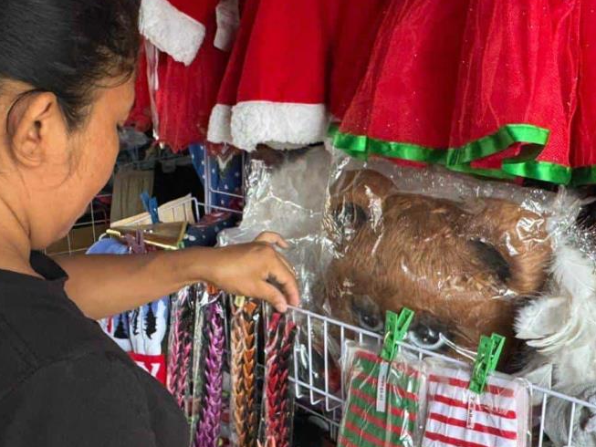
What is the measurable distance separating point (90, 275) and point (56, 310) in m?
0.51

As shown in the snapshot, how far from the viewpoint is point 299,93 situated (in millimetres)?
1104

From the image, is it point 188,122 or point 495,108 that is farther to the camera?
point 188,122

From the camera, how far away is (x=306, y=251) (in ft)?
3.82

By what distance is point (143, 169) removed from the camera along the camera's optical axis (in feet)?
9.45

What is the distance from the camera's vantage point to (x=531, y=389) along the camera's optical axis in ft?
2.51

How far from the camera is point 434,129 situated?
89cm

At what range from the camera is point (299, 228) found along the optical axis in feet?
4.04

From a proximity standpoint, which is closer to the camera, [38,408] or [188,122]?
[38,408]

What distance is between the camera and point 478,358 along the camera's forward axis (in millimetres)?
791

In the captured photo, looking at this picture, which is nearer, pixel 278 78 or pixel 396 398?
pixel 396 398

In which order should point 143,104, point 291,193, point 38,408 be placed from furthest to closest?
point 143,104 → point 291,193 → point 38,408

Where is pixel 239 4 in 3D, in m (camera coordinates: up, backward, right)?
(0.41, -1.36, -0.11)

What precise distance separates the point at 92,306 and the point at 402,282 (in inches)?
18.1

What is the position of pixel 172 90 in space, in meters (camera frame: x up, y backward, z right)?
(0.27, -1.46, -0.25)

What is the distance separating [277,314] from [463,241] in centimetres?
35

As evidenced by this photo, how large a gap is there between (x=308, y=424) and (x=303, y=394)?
0.73 ft

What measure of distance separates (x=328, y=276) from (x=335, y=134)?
207 millimetres

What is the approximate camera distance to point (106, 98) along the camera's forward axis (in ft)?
2.08

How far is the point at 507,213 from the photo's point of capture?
843mm

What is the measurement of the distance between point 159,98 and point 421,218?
2.54 feet

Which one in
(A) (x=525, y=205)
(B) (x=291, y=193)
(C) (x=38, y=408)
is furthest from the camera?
(B) (x=291, y=193)

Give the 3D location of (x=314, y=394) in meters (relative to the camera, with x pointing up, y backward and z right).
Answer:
(-0.28, -1.13, 0.03)
